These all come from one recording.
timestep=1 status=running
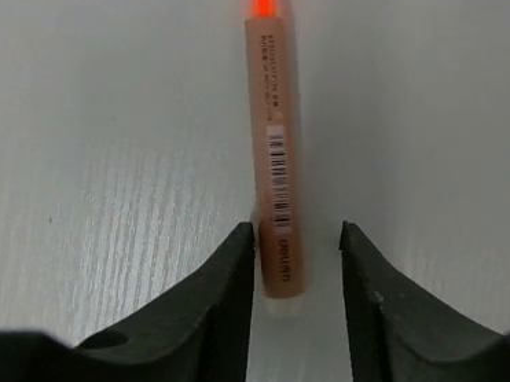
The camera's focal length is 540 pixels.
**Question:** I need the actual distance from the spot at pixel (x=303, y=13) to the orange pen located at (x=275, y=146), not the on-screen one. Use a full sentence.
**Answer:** The orange pen located at (x=275, y=146) lies at a distance from the spot at pixel (x=303, y=13) of about 4.0 cm.

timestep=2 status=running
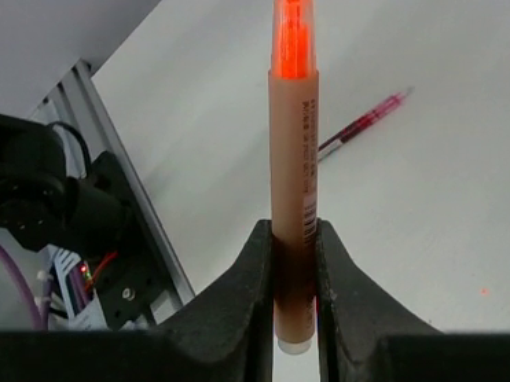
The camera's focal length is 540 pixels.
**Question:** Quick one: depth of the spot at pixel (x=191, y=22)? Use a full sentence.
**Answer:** The spot at pixel (x=191, y=22) has a depth from the camera of 61.0 cm.

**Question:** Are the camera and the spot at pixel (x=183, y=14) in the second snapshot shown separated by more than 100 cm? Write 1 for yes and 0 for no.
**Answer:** 0

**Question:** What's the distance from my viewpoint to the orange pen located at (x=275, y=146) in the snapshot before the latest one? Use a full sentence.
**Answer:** As far as I can tell, the orange pen located at (x=275, y=146) in the snapshot before the latest one is 14.6 cm from the camera.

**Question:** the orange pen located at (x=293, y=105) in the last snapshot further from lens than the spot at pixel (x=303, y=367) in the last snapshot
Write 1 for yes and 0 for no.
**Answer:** 0

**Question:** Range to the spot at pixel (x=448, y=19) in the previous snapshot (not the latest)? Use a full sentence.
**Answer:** Seen from the camera, the spot at pixel (x=448, y=19) in the previous snapshot (not the latest) lies at a depth of 14.6 cm.

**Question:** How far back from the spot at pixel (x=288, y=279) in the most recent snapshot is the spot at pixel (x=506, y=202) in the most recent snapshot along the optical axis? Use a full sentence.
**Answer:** The depth gap between the spot at pixel (x=288, y=279) in the most recent snapshot and the farther spot at pixel (x=506, y=202) in the most recent snapshot is 18.3 cm.

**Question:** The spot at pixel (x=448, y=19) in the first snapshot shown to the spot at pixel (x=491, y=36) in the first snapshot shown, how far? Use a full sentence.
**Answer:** The real-world distance between the spot at pixel (x=448, y=19) in the first snapshot shown and the spot at pixel (x=491, y=36) in the first snapshot shown is approximately 1.3 cm.

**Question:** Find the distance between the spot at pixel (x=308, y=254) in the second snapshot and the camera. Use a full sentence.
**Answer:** The spot at pixel (x=308, y=254) in the second snapshot sits 12.9 cm from the camera.

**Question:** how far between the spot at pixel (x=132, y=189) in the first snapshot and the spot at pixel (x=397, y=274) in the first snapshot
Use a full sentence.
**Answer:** The spot at pixel (x=132, y=189) in the first snapshot and the spot at pixel (x=397, y=274) in the first snapshot are 8.5 cm apart.

